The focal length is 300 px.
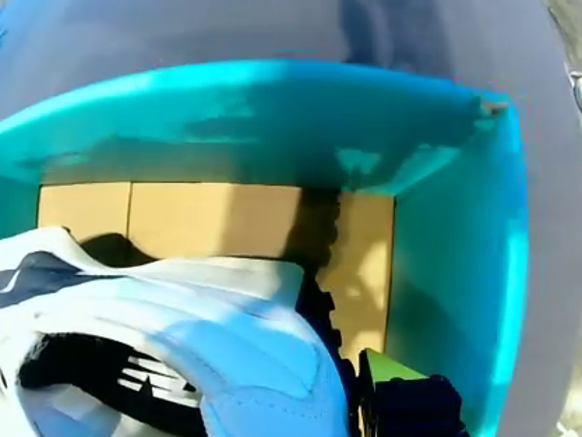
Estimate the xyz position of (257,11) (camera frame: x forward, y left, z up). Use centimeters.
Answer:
(23.7, 4.1, 20.2)

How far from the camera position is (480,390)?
70 millimetres

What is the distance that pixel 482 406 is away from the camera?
0.067m

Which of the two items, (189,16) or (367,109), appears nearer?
(367,109)

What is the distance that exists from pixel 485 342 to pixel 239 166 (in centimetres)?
15.1

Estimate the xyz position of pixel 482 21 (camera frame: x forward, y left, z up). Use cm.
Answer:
(21.9, -19.6, 22.5)

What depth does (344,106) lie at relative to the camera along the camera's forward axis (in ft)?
0.295

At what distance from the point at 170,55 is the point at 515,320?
319 mm

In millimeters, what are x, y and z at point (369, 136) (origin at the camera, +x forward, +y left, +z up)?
(110, -30, 33)

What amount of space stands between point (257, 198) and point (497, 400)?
188 mm

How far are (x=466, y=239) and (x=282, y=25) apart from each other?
24.5 centimetres

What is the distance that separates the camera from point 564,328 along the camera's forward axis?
0.185m

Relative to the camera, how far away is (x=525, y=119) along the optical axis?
0.678ft

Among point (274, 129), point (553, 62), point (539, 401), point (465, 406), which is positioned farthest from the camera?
point (553, 62)

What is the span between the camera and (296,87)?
8.1cm

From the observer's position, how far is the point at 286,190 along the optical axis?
211 mm

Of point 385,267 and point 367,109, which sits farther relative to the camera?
point 385,267

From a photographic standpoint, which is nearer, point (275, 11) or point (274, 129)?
point (274, 129)

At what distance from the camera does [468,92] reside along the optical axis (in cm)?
7.2

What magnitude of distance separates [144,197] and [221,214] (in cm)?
7.1

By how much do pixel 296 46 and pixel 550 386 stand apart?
42.5 cm

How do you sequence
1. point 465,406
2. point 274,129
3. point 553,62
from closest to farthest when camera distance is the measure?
point 465,406 → point 274,129 → point 553,62

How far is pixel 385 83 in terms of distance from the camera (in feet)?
0.248
